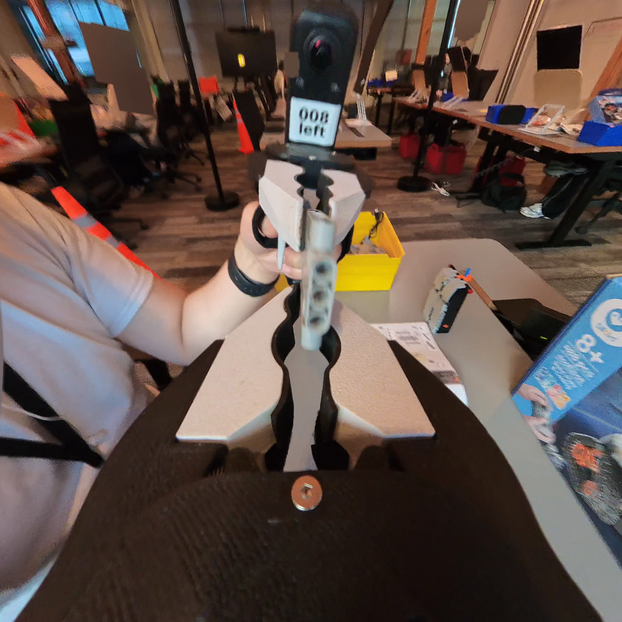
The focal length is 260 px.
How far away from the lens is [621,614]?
0.788 feet

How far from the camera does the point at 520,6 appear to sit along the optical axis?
4763mm

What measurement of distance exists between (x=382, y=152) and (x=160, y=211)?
3.623 metres

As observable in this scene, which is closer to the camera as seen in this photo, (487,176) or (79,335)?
(79,335)

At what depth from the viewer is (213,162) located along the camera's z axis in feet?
8.458

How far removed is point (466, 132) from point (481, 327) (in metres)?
4.895

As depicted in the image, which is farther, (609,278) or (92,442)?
(92,442)

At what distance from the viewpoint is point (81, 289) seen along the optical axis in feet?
1.080

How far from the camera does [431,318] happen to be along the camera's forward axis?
50.5 cm

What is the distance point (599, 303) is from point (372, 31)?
2.092 m

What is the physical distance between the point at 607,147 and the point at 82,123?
3310 mm

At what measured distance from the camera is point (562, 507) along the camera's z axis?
0.301m

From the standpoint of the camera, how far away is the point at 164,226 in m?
2.538

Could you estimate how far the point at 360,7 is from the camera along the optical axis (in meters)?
4.980

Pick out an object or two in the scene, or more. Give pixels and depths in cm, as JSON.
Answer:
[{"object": "printed sheet", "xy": [414, 343], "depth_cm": 48.3}, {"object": "grey-black module", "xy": [444, 303], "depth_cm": 45.5}, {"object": "thin grey pin", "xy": [281, 254], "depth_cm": 16.9}, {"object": "grey table", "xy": [488, 353], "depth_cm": 46.5}]

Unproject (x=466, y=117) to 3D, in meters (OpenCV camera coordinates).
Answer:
(1.453, -1.811, 2.442)

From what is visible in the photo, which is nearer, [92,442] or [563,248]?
[92,442]

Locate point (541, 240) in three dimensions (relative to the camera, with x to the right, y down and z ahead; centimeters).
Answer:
(190.4, -58.3, 215.9)
